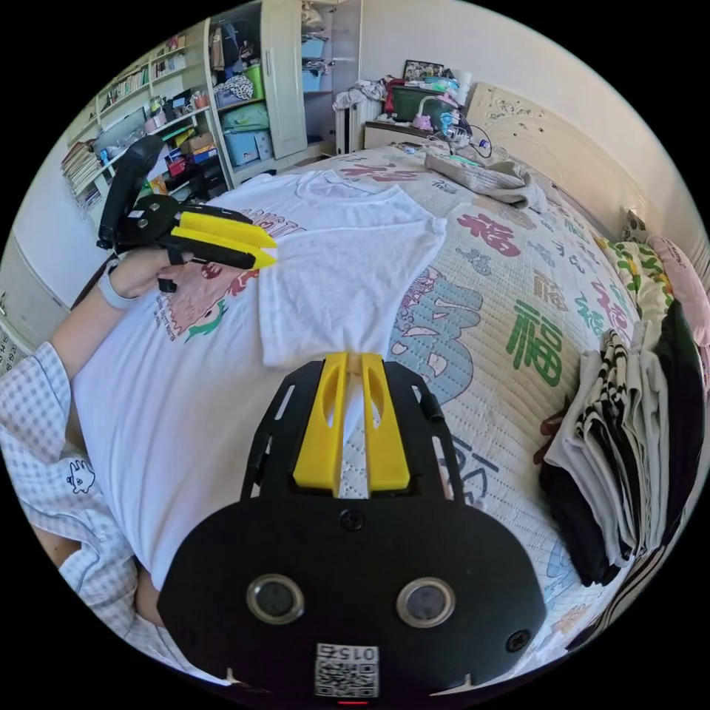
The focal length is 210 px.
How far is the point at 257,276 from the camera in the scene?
217mm

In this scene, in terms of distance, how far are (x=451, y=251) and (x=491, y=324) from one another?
0.412 feet

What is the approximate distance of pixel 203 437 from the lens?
0.147m

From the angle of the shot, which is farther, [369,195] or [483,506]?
[369,195]

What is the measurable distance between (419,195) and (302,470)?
0.466m

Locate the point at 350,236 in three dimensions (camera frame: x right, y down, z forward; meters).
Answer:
(-0.004, -0.161, 0.246)

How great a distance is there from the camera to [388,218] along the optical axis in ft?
0.890

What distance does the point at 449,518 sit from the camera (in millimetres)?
43

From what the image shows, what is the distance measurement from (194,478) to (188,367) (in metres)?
0.109

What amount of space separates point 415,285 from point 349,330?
0.309 ft

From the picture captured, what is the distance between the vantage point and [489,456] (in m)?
0.142

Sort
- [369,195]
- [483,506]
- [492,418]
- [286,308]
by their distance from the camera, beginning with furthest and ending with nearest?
[369,195], [286,308], [492,418], [483,506]

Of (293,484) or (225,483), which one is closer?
(293,484)

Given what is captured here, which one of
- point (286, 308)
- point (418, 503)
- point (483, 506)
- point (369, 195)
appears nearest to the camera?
point (418, 503)

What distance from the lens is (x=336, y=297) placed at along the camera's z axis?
7.90 inches

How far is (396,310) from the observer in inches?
7.76

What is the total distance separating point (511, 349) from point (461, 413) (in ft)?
0.317

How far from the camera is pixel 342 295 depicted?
7.95 inches

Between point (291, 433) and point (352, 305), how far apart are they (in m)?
0.149

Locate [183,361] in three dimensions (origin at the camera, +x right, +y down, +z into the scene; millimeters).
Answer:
(-180, 2, 176)

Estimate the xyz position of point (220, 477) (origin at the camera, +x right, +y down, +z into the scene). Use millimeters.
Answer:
(-111, 99, 136)

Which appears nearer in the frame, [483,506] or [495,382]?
[483,506]

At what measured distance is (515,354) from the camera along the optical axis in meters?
0.180
